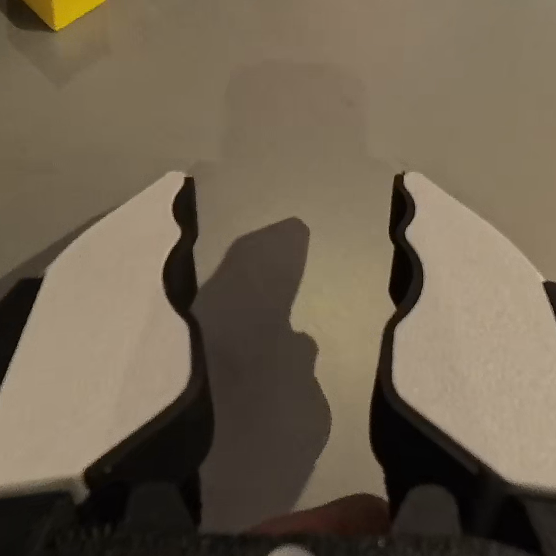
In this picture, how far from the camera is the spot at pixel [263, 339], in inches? about 6.3 in
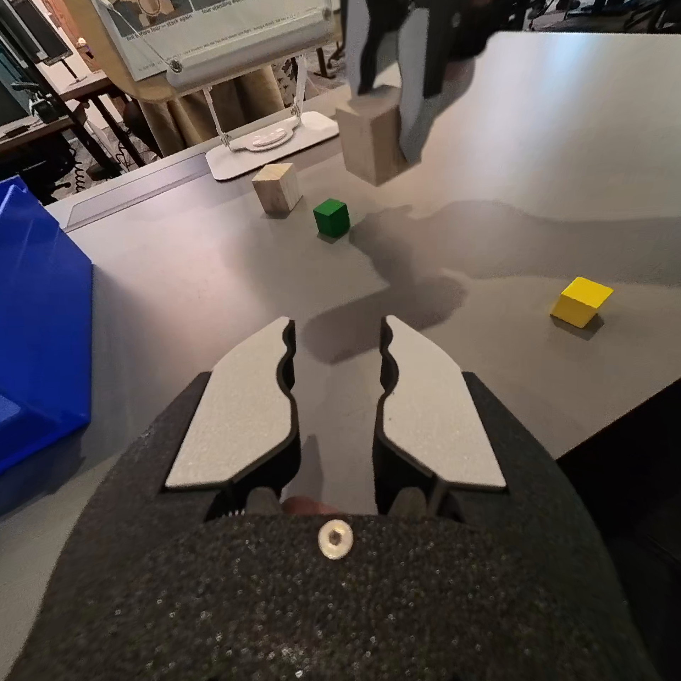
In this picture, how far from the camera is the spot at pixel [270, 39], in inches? about 13.3 in
